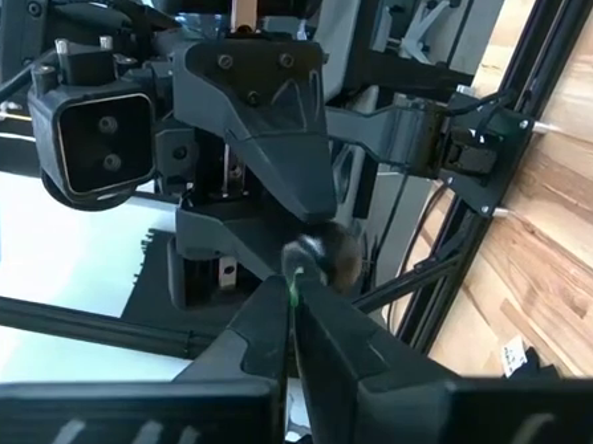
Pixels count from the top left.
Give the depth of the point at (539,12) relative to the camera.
21 in

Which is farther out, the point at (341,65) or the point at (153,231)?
the point at (153,231)

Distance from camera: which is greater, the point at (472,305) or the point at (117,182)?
the point at (472,305)

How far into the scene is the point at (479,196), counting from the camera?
23 in

